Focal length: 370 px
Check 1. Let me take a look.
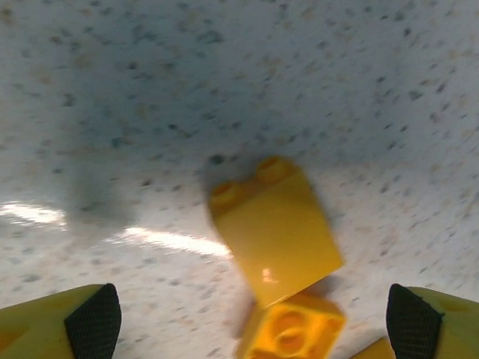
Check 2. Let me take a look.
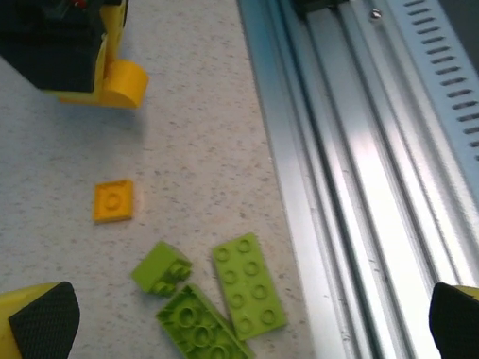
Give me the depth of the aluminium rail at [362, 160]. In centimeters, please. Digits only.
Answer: 27.7
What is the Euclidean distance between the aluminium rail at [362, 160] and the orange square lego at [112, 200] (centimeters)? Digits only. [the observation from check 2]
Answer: 20.2
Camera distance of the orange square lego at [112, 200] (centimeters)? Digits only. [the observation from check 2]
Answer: 30.6
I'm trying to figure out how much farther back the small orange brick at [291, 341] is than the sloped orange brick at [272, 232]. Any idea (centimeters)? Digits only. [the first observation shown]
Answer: 2.6
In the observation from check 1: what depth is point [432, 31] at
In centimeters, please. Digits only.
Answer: 11.7
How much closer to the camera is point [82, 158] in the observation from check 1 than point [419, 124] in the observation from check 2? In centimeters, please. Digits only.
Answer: 16.6
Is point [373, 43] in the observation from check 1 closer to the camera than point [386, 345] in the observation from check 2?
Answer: Yes
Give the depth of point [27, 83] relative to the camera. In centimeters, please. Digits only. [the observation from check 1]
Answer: 10.0
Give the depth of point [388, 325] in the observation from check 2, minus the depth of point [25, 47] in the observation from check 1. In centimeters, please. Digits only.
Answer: 13.8
